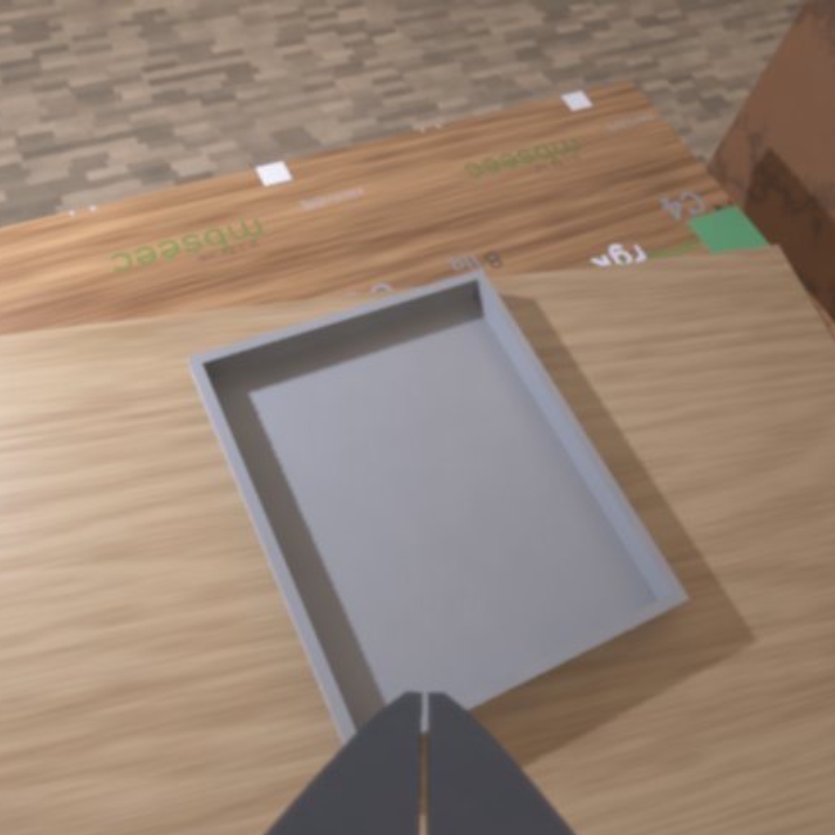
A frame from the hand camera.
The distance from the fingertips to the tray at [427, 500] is 28 centimetres.
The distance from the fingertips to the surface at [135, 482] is 31 centimetres.
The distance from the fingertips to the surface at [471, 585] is 26 centimetres.
